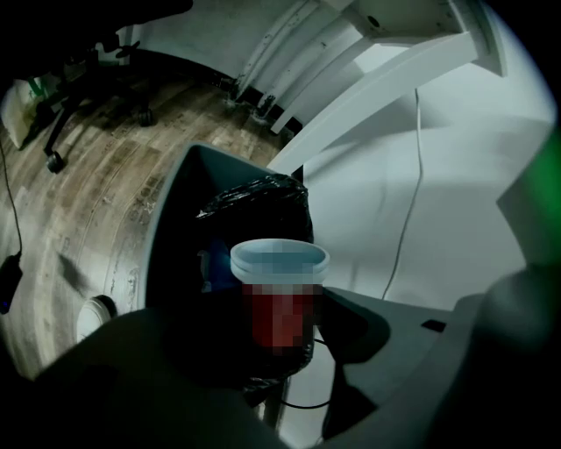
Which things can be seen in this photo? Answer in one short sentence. A bin with a black plastic bag, a red and white cup-like container, a wheeled chair base, a white piece of furniture, cables and a wood-look floor are in view.
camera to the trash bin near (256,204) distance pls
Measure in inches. about 7.0 in
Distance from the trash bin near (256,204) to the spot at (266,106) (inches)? about 30.2 in
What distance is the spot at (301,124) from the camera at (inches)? about 30.6 in
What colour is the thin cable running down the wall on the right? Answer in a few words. White
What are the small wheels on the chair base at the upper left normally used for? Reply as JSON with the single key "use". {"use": "letting the chair roll across the floor"}
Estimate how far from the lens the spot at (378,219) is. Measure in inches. about 10.6 in
